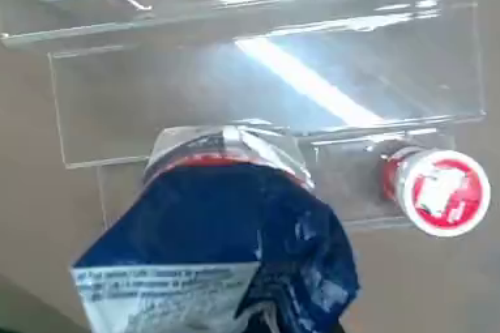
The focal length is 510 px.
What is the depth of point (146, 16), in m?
0.280
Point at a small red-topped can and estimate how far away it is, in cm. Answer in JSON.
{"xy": [439, 187], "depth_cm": 31.9}
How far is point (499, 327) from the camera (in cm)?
44.0
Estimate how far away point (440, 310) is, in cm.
44.0
